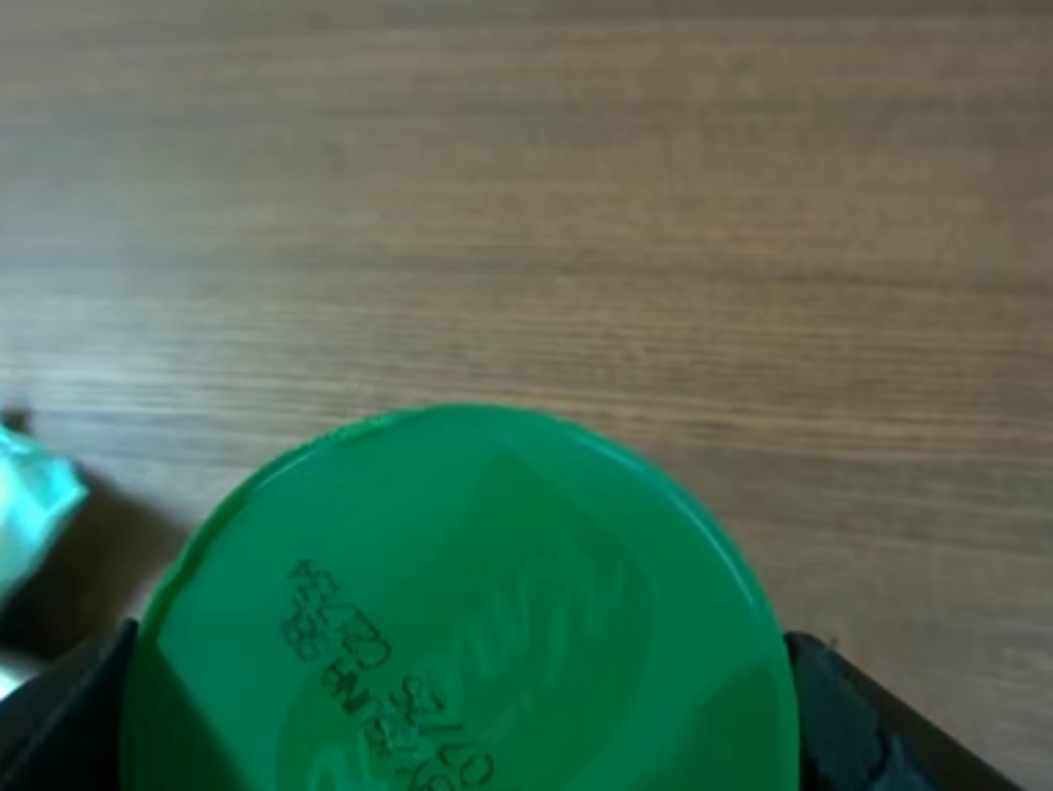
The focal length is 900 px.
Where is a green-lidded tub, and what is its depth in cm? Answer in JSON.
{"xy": [458, 662], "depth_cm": 8.0}
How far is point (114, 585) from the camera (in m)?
0.26
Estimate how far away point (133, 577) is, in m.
0.26
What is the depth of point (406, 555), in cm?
8.3
